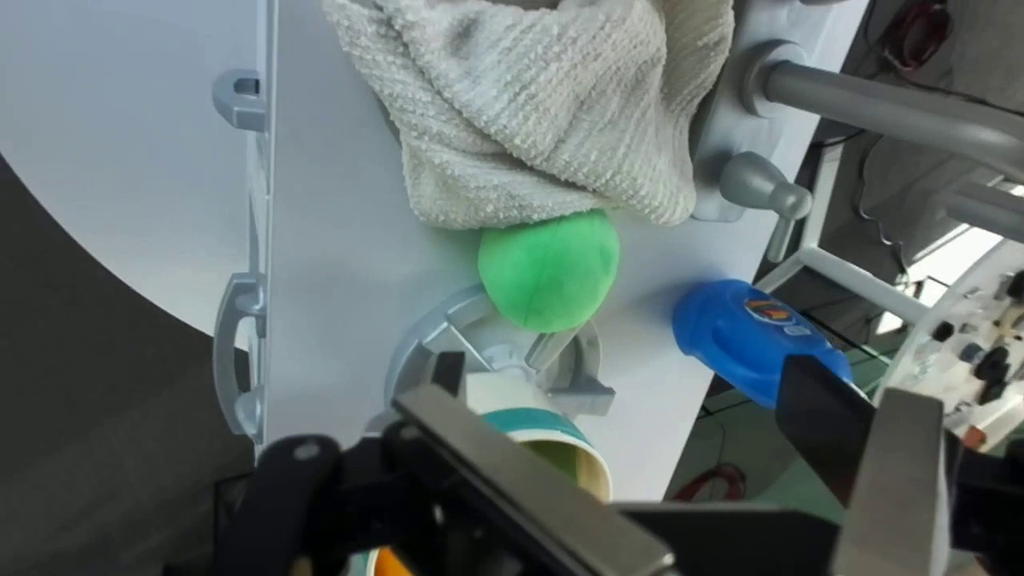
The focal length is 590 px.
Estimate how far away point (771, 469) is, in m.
2.075
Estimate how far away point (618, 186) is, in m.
0.249
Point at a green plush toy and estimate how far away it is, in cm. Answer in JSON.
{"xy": [550, 271], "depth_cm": 25.6}
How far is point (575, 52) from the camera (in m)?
0.223
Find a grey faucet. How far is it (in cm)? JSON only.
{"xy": [888, 104], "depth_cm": 24.2}
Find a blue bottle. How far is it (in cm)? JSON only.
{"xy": [741, 332], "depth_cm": 33.0}
